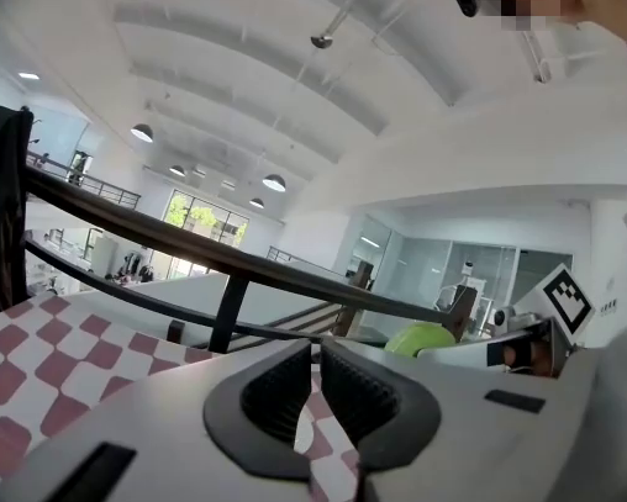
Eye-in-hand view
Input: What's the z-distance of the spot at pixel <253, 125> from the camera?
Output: 4064 mm or so.
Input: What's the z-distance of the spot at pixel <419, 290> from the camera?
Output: 3782 mm or so.
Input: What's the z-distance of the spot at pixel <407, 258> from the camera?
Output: 4278 mm or so.
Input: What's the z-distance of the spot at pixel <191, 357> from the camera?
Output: 386 mm or so.
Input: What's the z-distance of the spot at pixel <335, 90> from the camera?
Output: 2673 mm or so.
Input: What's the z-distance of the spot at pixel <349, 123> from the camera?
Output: 3302 mm or so.
